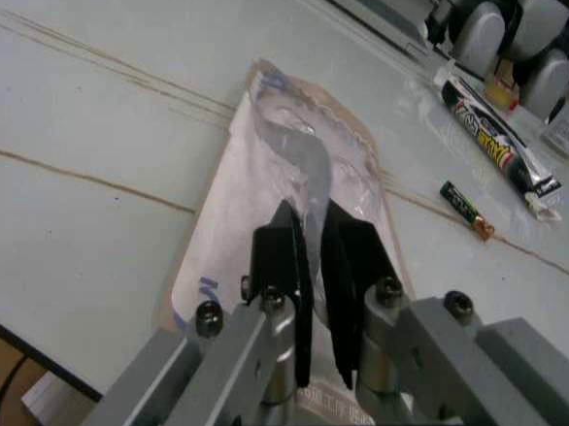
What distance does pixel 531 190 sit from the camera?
323 mm

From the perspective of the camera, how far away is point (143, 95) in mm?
169

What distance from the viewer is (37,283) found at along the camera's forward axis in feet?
0.309

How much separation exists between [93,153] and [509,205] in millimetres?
348

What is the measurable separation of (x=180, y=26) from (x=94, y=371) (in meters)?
0.205

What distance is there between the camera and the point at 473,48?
0.745m

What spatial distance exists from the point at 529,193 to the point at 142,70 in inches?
14.35

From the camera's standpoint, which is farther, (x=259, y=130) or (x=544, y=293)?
(x=544, y=293)

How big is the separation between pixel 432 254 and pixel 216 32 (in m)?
0.206

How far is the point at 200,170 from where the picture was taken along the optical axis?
15.3cm

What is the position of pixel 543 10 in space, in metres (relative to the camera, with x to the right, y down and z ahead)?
(0.597, -0.351, 0.738)

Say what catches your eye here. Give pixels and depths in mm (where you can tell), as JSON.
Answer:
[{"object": "tube", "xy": [490, 126], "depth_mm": 365}, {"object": "white plastic packet", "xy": [286, 175]}]

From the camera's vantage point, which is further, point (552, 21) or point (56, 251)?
point (552, 21)

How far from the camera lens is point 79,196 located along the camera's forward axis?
118 mm

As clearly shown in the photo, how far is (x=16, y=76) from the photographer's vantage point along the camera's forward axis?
139 mm

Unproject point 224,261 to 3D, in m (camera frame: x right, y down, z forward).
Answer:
(-0.024, 0.015, 0.126)

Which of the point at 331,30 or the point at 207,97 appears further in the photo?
the point at 331,30

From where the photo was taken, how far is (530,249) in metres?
0.267
